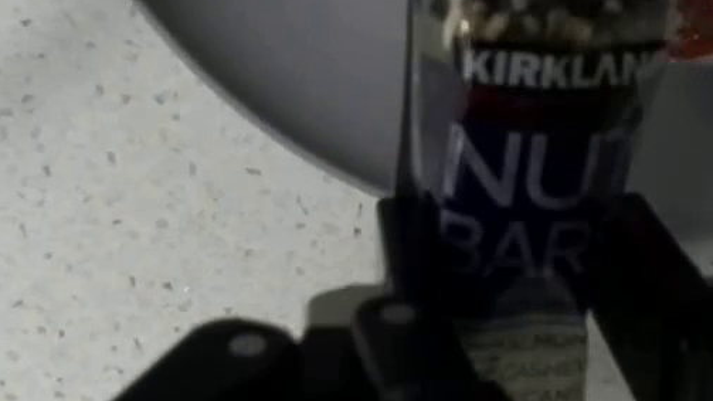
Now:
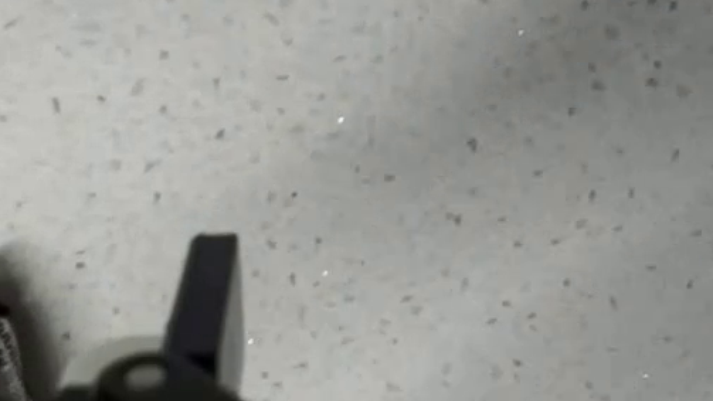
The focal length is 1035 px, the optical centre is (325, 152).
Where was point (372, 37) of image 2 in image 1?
out of view
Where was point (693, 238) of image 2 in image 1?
out of view
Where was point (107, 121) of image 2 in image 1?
out of view
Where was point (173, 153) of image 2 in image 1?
out of view
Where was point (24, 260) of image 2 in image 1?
out of view
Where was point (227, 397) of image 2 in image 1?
on the gripper
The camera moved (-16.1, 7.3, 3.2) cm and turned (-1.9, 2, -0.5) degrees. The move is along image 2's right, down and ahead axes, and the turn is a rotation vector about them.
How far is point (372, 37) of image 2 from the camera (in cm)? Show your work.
Same point in image 1: out of view, so can't triangulate
Estimated depth: about 24.3 cm
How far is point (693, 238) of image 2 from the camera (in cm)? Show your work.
Same point in image 1: out of view, so can't triangulate
Estimated depth: about 26.4 cm
